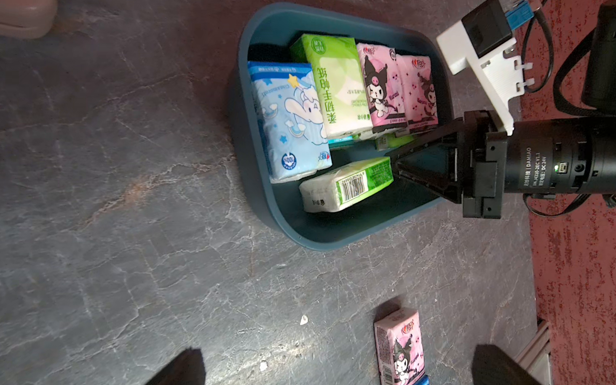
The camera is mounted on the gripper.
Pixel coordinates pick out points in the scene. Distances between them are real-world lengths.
- how far between the spot at pixel <245, 81> and the spot at pixel <103, 311>
- 6 inches.
- What's the depth of the spot at pixel <103, 311> in this frame?
- 8 inches.
- Report the point-to-point distance between the spot at pixel <442, 235> and the spot at pixel <224, 3>.
- 15 inches.
- Give the 3D distance separating the spot at pixel <100, 134> and the spot at pixel <342, 49>.
- 7 inches.
- Estimate how far from the lens the spot at pixel <57, 321> is.
- 7 inches.
- 6 inches: is the spot at pixel <224, 3> farther than that from the camera? Reply YES or NO.
- YES.
- Figure out the depth difference between the spot at pixel <342, 49> and the closer spot at pixel <245, 81>
- 2 inches.
